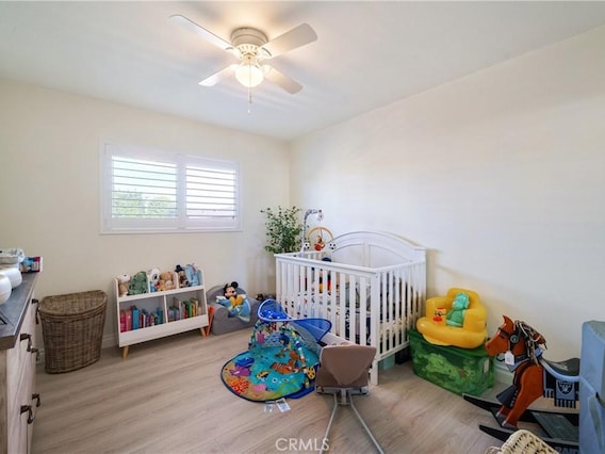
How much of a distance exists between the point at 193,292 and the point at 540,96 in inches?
150

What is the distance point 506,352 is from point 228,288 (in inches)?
113

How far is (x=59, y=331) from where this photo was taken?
234 cm

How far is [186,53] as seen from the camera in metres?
2.03

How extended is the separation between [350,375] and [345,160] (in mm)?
2554

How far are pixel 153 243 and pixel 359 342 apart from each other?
2.49 m

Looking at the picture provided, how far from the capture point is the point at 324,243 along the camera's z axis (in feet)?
12.1

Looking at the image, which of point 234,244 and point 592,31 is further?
point 234,244

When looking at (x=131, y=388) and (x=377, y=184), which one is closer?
(x=131, y=388)

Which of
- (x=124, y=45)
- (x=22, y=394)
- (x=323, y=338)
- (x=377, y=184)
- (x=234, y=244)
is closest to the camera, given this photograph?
(x=22, y=394)

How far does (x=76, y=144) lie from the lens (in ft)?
8.92

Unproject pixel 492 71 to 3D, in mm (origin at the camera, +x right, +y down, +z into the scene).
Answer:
(1563, -1272, 2190)

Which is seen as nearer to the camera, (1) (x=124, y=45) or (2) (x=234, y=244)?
(1) (x=124, y=45)

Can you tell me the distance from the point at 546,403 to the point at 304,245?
2.46 m

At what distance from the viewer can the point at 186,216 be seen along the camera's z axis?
3380 millimetres

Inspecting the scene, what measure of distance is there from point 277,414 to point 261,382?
385 mm

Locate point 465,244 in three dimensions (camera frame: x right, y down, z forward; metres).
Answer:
(1.46, 0.16, 2.38)

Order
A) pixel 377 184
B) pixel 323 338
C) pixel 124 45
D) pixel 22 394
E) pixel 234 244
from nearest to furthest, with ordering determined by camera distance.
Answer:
pixel 22 394, pixel 124 45, pixel 323 338, pixel 377 184, pixel 234 244

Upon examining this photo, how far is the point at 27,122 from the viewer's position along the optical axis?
8.26 ft

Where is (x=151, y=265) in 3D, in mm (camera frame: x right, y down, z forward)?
(-1726, 447, 3146)

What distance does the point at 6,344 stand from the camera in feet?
2.57

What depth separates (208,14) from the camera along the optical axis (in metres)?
1.65

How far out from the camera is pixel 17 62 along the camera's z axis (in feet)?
7.11
